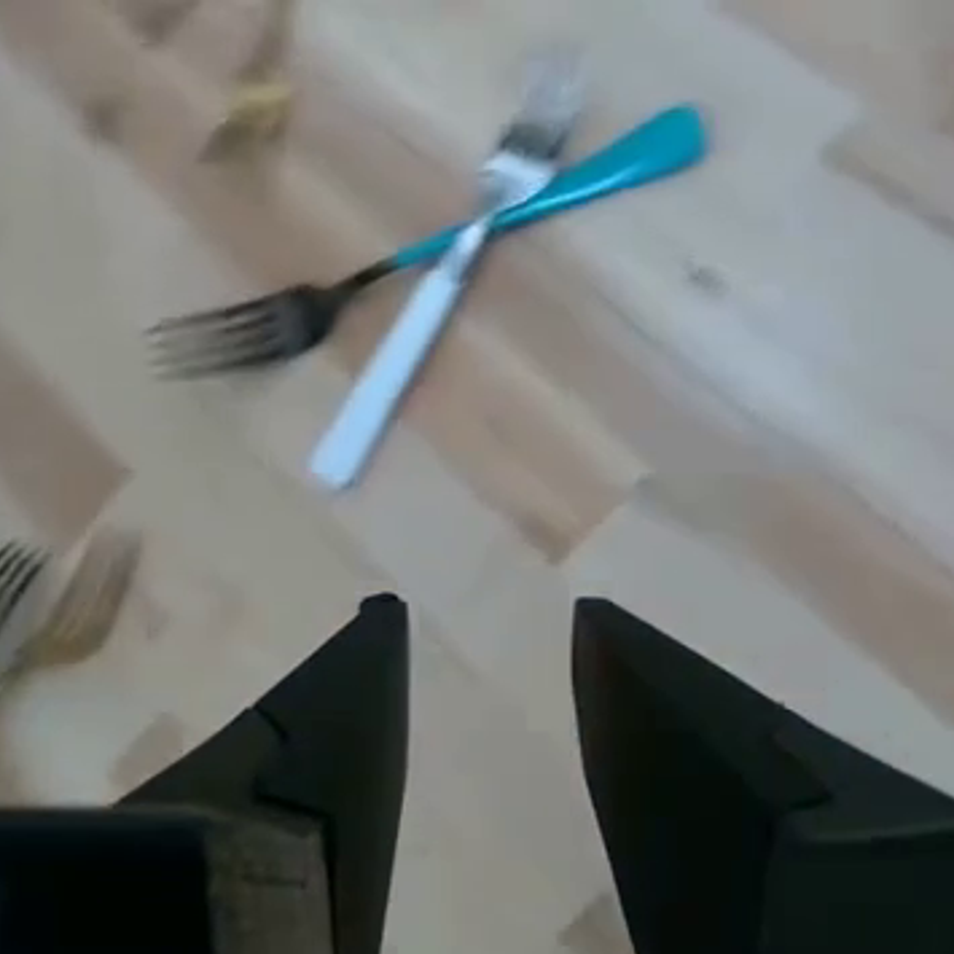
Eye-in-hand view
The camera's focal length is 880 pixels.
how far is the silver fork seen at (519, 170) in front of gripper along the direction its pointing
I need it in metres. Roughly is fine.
About 0.23 metres.
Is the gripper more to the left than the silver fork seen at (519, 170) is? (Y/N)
Y.
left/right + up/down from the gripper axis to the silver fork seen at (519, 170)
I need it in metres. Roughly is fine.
0.03 metres to the right, then 0.05 metres up.
